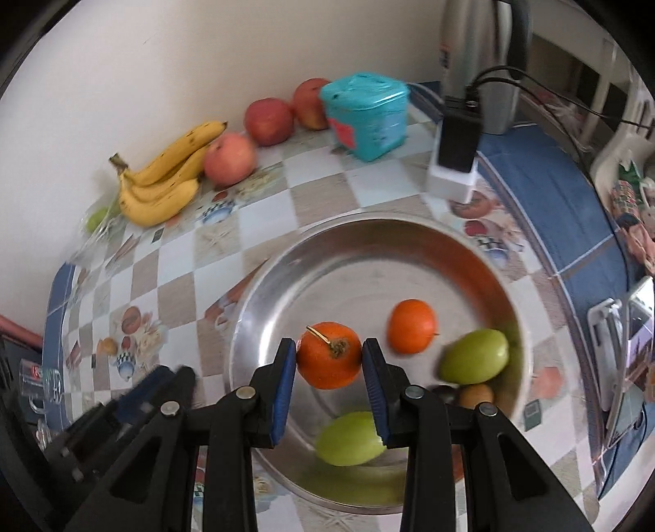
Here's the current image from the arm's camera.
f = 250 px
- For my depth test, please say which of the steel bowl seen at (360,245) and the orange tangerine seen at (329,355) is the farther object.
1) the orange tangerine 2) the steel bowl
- 2
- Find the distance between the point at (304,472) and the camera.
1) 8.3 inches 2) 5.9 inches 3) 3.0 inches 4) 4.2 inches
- 2
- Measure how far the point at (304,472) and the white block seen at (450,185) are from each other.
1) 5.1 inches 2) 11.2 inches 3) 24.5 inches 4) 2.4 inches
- 2
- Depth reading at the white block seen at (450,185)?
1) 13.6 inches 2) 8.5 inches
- 2
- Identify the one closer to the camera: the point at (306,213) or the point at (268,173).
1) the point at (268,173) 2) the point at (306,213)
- 2
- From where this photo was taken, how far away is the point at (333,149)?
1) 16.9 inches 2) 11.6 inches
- 2
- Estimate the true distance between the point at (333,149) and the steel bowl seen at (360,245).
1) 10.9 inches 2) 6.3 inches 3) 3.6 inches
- 2
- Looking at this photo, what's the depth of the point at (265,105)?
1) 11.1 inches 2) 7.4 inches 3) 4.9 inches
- 1
